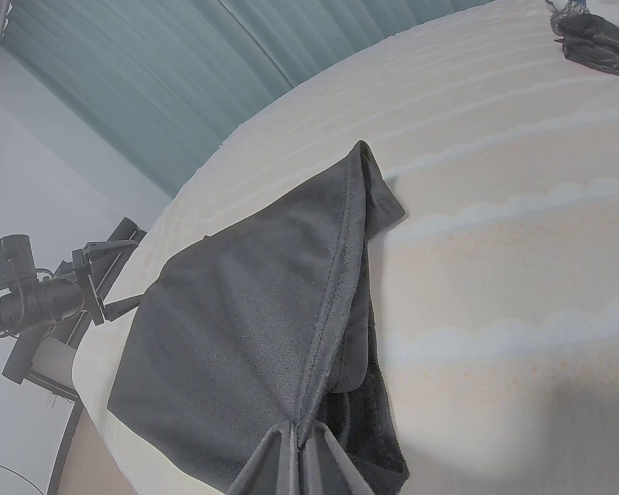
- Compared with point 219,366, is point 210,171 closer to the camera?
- No.
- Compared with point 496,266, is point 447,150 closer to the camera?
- No.
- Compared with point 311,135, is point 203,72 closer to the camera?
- No.
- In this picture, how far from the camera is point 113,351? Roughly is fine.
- 13 in.
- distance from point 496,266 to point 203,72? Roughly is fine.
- 74 in.
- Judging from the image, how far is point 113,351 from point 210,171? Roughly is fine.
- 25 in.
